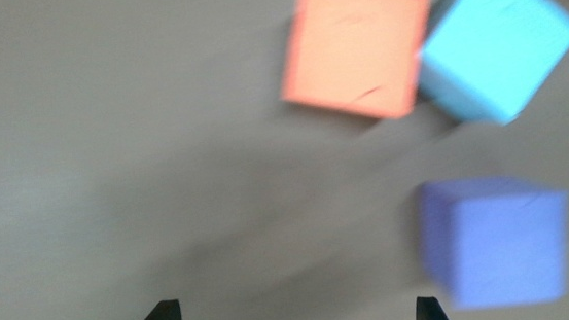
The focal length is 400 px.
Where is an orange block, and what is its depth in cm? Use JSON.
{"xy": [356, 31], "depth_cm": 20.0}
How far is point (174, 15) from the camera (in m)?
0.25
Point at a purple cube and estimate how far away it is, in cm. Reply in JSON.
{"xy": [493, 230], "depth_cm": 21.3}
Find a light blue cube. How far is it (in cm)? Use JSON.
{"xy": [500, 36], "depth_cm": 20.2}
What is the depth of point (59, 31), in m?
0.24
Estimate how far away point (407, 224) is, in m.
0.27
